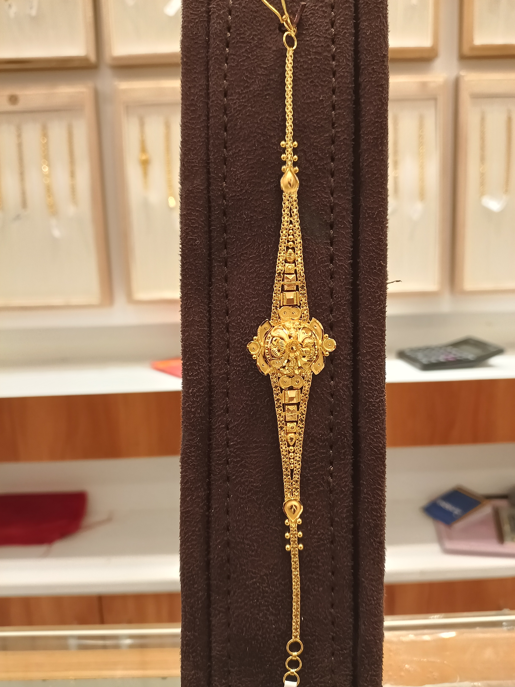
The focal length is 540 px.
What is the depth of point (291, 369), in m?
0.15
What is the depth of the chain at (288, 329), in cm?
15.2
